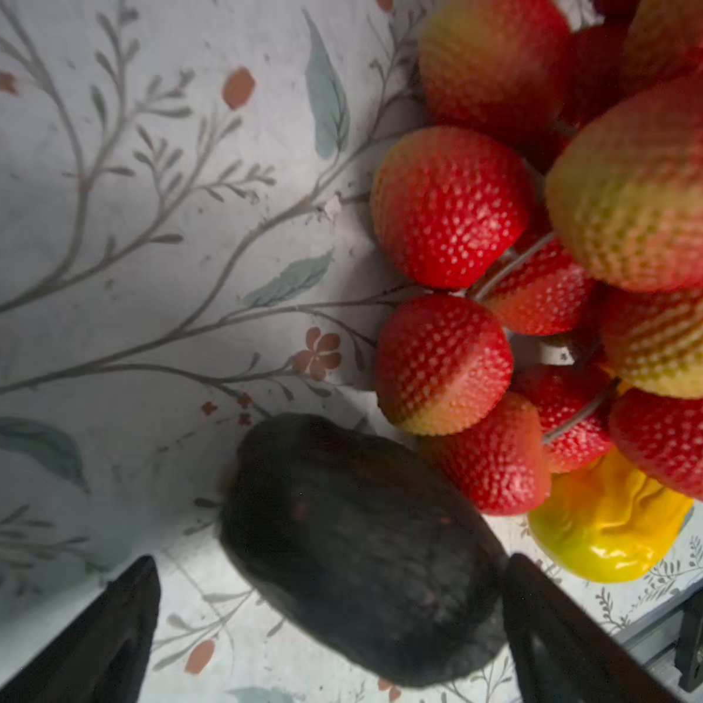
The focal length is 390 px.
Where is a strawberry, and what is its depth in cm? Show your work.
Pixel: (443, 355)
Edge pixels: (375, 364), (512, 364)
Size in the image = 512 - 375 = 137 px
Real size: about 3.6 cm
Depth = focal length * real size / size in the image = 390 * 3.6 / 137 = 10.2 cm
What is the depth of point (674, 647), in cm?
28.5
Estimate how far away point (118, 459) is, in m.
0.098
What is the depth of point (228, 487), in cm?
11.1
